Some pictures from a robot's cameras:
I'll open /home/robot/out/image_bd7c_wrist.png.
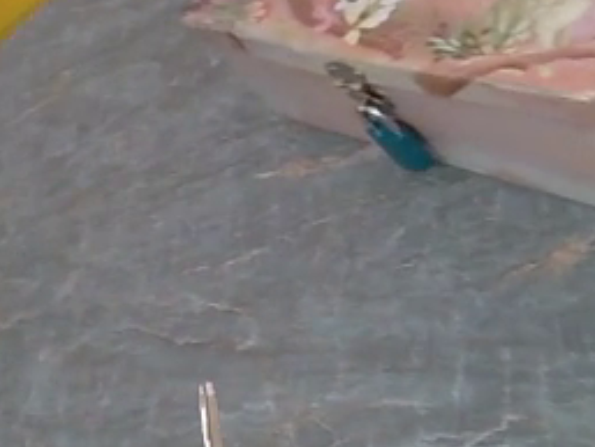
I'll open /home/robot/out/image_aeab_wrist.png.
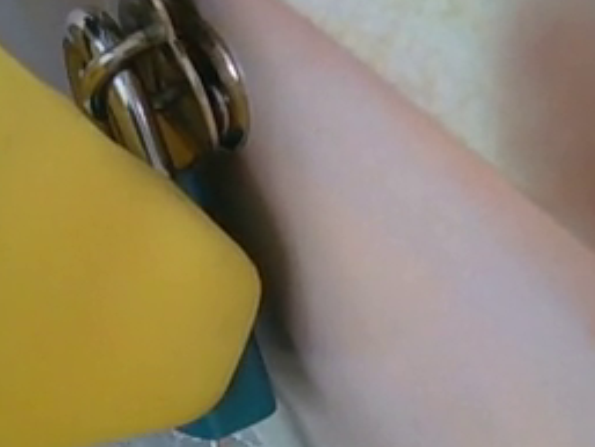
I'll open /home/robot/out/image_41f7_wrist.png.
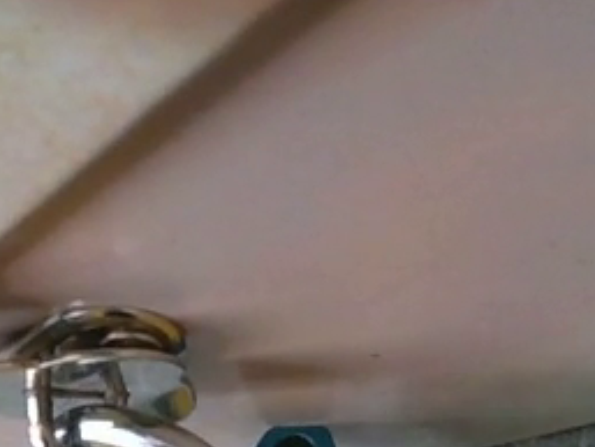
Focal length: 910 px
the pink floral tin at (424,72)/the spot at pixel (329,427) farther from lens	spot at pixel (329,427)
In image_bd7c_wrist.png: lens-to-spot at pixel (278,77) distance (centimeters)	45.4
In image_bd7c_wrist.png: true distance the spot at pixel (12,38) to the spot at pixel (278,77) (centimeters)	39.4
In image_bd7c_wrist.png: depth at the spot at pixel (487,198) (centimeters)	41.4
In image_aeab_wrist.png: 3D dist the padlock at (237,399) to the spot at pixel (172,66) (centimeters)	3.5
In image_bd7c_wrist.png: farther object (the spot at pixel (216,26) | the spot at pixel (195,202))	spot at pixel (195,202)
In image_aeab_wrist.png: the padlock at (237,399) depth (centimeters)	9.4
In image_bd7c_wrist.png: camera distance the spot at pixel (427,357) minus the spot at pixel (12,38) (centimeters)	-37.3
